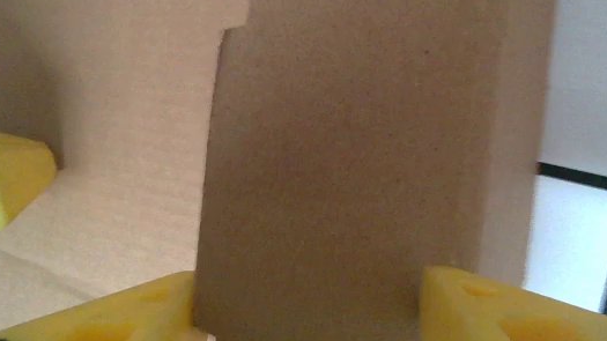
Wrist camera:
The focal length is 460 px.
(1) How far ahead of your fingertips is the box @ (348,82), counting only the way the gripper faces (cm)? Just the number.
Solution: 1.7
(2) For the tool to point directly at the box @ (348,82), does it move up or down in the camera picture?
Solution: up
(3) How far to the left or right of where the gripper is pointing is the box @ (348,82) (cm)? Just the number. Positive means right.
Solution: +0.7
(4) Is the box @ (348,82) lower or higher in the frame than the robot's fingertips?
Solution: higher
